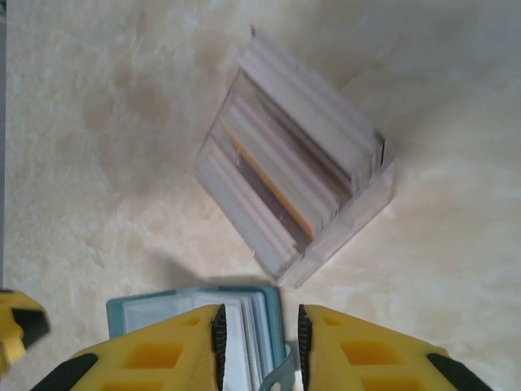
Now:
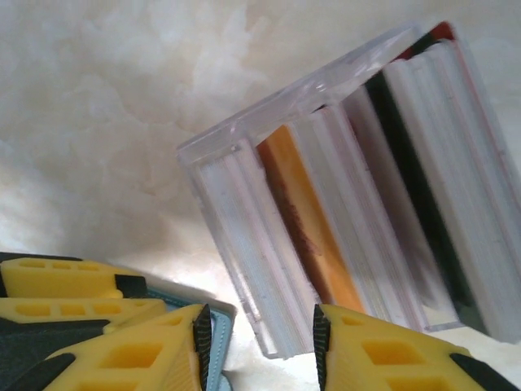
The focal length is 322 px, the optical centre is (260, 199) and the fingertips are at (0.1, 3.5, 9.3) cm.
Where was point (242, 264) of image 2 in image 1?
[229, 211]
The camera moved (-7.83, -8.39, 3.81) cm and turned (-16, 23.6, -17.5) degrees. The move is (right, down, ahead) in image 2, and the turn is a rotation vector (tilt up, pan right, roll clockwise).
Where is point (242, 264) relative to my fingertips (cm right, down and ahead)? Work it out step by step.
In image 1: (229, 211)
Lens distortion: small
Corrected for the turn = (229, 211) rotated by (16, -23.6, 17.5) degrees = (91, 80)
Disparity in y = 80 - 264 = -184 px
Pixels from centre = 80 - 199 = -119 px
Depth = (focal length · move down - pixels from centre · move ahead) / disparity = (322 · (-8.39) - (-119) · 3.81) / (-184) = (-2701.58 - (-453.39)) / (-184) = -2248.19 / (-184) = 12.2 cm
Right of the camera = (x - centre x) · depth / focal length = (242 - 260) · 12.2 / 322 = -0.7 cm
Down from the camera = (y - centre y) · depth / focal length = (264 - 199) · 12.2 / 322 = 2.5 cm
Offset = (right, down, depth) - fingertips = (-0.7, 2.5, 12.2) - (0.1, 3.5, 9.3) = (-0.8, -1.0, 2.9) cm
Between the fingers? no
